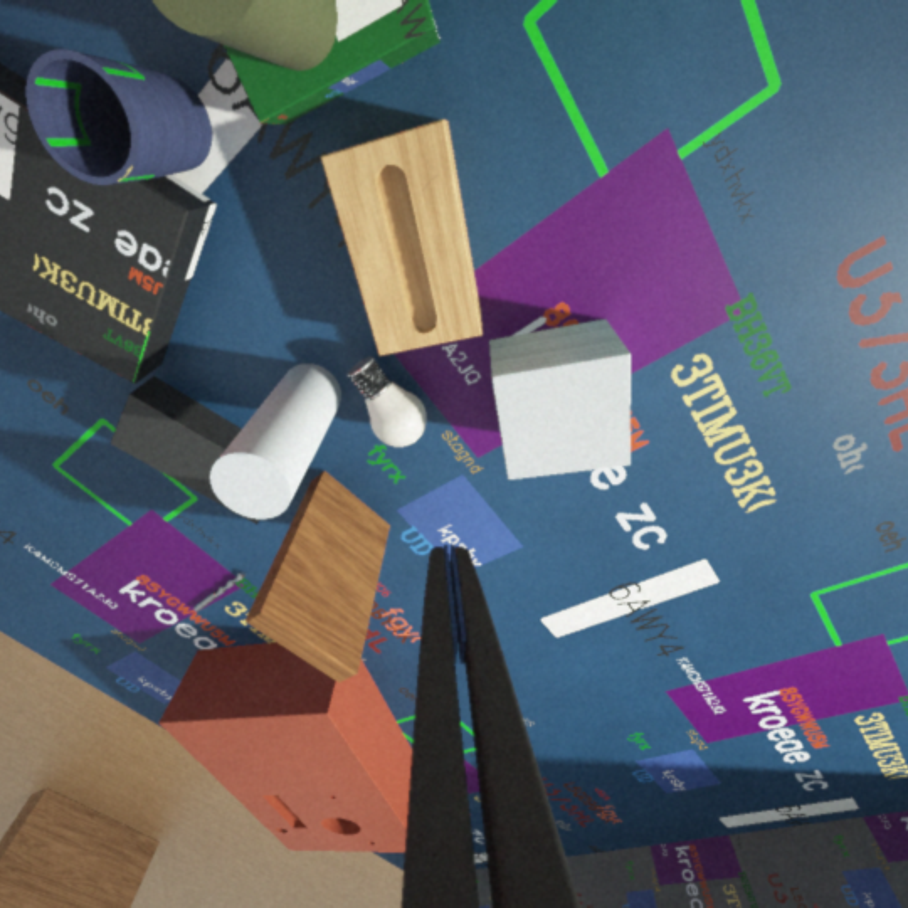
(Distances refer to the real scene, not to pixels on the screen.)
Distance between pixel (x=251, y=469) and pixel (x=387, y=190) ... 10 cm
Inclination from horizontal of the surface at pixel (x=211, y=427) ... 90 deg
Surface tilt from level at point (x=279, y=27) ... 90 deg
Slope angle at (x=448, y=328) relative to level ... 0 deg
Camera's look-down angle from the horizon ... 57 deg
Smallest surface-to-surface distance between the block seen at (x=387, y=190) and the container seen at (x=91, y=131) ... 5 cm
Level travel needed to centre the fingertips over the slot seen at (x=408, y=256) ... 6 cm
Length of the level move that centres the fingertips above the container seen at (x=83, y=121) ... 15 cm
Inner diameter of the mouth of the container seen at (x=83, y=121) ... 3 cm
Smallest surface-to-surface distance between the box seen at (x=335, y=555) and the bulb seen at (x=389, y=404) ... 5 cm
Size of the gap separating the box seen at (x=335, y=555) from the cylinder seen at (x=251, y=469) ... 3 cm
